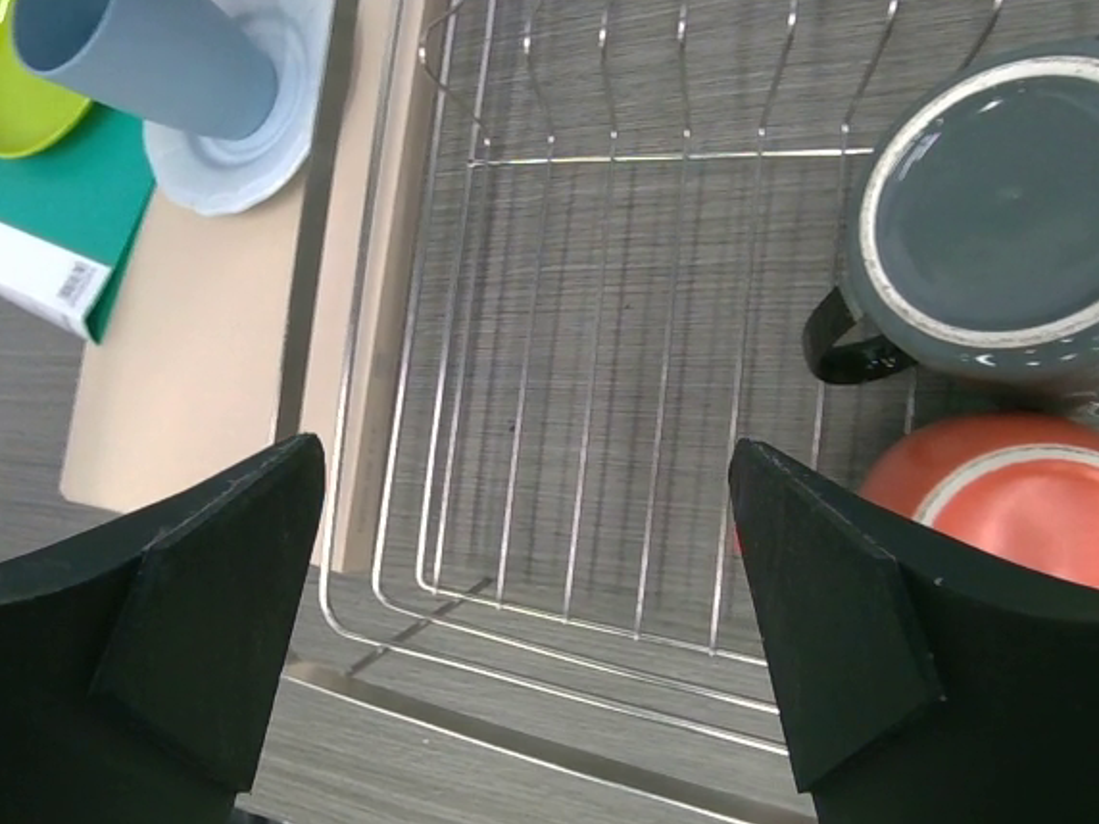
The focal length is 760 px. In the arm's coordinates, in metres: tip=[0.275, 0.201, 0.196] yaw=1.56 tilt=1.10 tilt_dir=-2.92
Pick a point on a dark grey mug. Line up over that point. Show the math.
Dark grey mug: at (998, 231)
Spot straight below the gripper: (710, 482)
Offset right in the picture ≈ 0.094 m
Offset up in the picture ≈ 0.056 m
Picture right, in the arm's axes = (cos(yaw), sin(yaw)) = (cos(1.56), sin(1.56)) = (0.011, 1.000)
Picture up, in the arm's axes = (-sin(yaw), cos(yaw)) = (-1.000, 0.011)
Move = offset right · picture right + offset up · picture up = 0.094 · (0.011, 1.000) + 0.056 · (-1.000, 0.011) = (-0.055, 0.095) m
Goal = tip + move = (0.275, 0.201) + (-0.055, 0.095) = (0.220, 0.296) m
Distance to move = √((-0.055)² + 0.095²) = 0.110 m
Already lined up (within 0.02 m)? 0.110 ≥ 0.02, so no
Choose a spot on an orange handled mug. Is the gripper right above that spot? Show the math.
Orange handled mug: at (1040, 490)
Spot straight below the gripper: (710, 482)
Offset right in the picture ≈ 0.095 m
Offset up in the picture ≈ -0.006 m
Picture right, in the arm's axes = (cos(yaw), sin(yaw)) = (cos(1.56), sin(1.56)) = (0.011, 1.000)
Picture up, in the arm's axes = (-sin(yaw), cos(yaw)) = (-1.000, 0.011)
Move = offset right · picture right + offset up · picture up = 0.095 · (0.011, 1.000) + (-0.006) · (-1.000, 0.011) = (0.007, 0.095) m
Goal = tip + move = (0.275, 0.201) + (0.007, 0.095) = (0.282, 0.296) m
Distance to move = √(0.007² + 0.095²) = 0.095 m
Lined up (within 0.02 m)? 0.095 ≥ 0.02, so no
